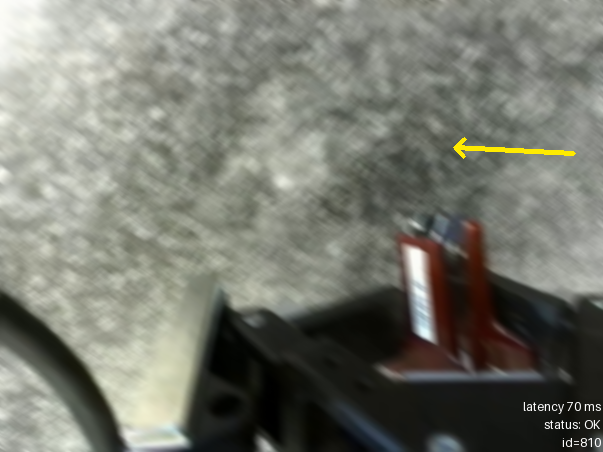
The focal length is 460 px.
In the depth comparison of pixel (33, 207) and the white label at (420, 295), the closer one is the white label at (420, 295).
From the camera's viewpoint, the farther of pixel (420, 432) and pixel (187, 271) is pixel (187, 271).
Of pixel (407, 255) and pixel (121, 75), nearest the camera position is pixel (407, 255).
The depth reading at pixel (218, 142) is 19.7 centimeters.
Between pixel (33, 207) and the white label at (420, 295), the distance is 15.7 centimeters.
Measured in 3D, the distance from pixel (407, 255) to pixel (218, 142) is 10.0 centimeters.
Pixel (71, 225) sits 20.1 centimeters from the camera.
